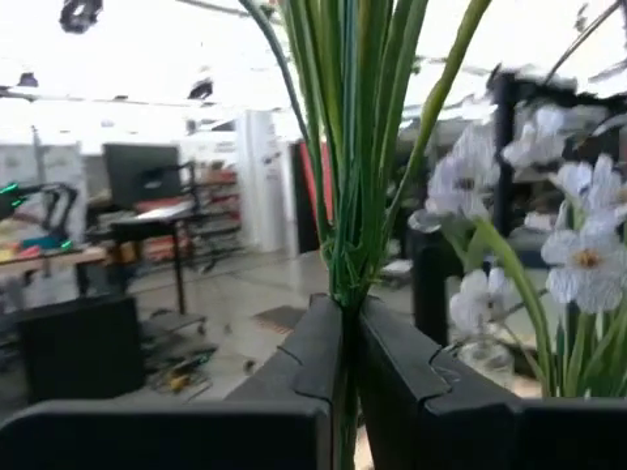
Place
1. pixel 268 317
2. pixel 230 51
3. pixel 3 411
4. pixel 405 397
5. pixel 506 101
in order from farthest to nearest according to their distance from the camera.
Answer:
pixel 230 51 → pixel 268 317 → pixel 3 411 → pixel 506 101 → pixel 405 397

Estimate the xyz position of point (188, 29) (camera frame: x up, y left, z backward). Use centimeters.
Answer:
(227.0, 137.6, -464.9)

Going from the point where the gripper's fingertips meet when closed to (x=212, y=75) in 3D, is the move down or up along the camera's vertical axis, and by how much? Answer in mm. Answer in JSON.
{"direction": "up", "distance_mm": 1901}

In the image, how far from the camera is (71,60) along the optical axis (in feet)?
13.144

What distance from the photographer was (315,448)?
3.6cm

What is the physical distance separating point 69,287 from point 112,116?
2.291 meters

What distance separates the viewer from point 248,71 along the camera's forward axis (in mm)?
5250

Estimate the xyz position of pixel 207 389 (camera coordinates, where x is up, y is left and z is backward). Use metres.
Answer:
(-0.898, 0.617, -2.435)

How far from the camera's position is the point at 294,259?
581.9 cm

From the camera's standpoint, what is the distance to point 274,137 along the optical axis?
5830mm

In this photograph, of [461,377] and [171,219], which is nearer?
[461,377]

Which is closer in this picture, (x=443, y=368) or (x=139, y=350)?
(x=443, y=368)

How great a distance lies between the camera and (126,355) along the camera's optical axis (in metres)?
2.411

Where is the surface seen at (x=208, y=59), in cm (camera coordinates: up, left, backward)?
(204.9, 122.7, -492.5)

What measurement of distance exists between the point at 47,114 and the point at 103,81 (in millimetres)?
642

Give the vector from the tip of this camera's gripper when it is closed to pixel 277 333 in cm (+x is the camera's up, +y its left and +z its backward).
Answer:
(-73.9, 28.6, -314.3)

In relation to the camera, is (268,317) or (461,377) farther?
(268,317)

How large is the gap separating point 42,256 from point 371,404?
8.933ft

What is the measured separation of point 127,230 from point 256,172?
2.835 m

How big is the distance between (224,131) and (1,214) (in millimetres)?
2973

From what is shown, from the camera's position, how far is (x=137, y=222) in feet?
9.872

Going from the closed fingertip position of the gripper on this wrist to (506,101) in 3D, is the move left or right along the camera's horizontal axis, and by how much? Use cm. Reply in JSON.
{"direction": "right", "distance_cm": 44.1}

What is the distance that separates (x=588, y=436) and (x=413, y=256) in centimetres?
158.8

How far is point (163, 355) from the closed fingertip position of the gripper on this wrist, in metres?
3.097

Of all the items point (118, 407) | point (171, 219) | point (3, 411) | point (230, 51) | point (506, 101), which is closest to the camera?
point (118, 407)

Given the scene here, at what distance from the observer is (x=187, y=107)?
488.1 centimetres

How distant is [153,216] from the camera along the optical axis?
308.1 centimetres
